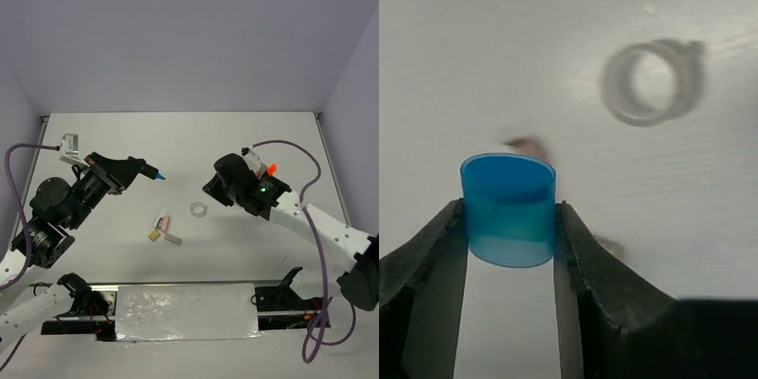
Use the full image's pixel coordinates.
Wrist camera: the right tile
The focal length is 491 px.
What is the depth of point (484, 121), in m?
0.376
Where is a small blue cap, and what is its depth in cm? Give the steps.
Pixel: (509, 208)
Edge pixels: (508, 153), (508, 267)
Size in pixels = 267 - 153 = 114 px
True size: about 3.4 cm
Distance from the camera = focal length * true size / size in pixels = 491 * 3.4 / 114 = 14.6 cm
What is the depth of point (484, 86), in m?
0.368
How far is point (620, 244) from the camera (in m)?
0.334
